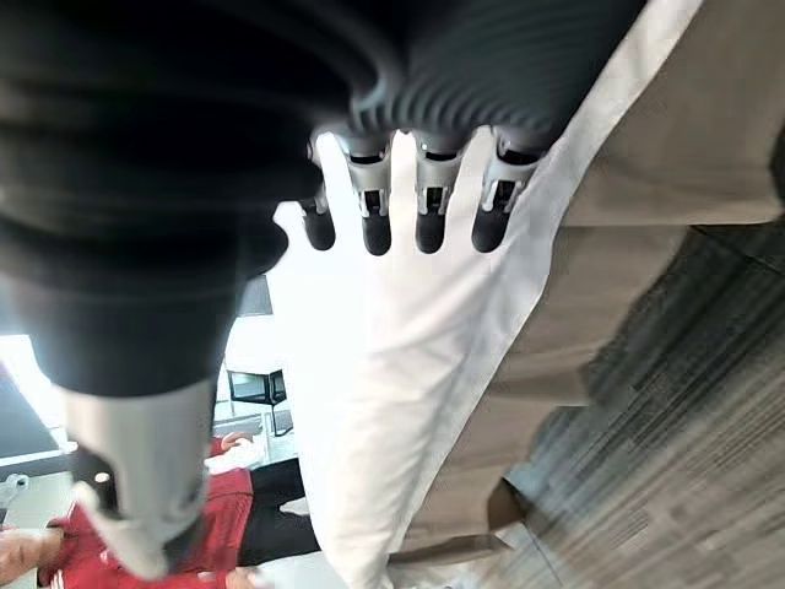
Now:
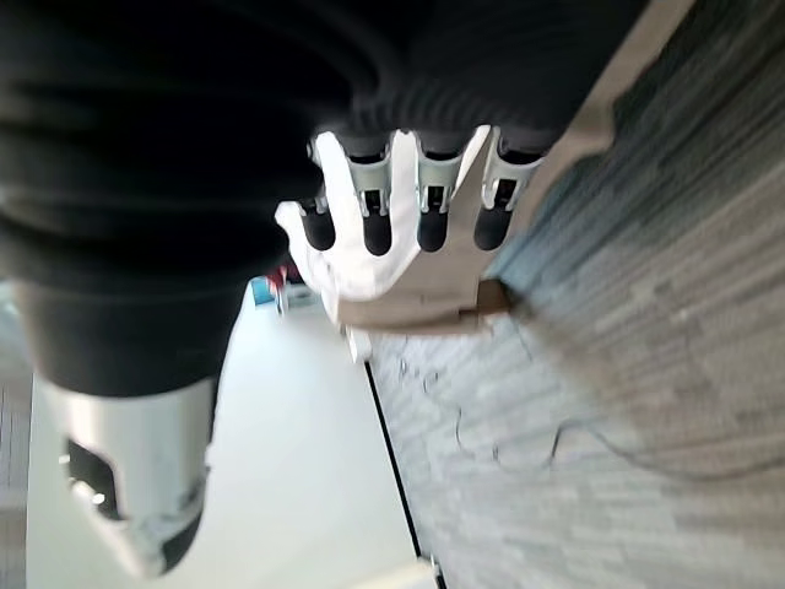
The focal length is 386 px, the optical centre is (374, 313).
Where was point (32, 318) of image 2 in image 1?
on the gripper
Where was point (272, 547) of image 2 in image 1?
out of view
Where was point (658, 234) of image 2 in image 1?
[656, 455]
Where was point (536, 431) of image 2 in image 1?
out of view
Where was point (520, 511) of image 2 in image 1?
out of view
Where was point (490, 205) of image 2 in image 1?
on the gripper
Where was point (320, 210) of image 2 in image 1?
on the gripper
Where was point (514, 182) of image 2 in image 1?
on the gripper
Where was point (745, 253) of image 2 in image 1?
[749, 482]
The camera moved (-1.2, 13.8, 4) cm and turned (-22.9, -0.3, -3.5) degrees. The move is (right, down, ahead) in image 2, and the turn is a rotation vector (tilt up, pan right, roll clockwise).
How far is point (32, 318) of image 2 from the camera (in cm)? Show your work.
Match in image 1: it moves with the camera, so can't triangulate
Estimated depth ≈ 6.2 cm
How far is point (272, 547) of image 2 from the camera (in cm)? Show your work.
Match in image 1: out of view, so can't triangulate
Estimated depth ≈ 232.3 cm
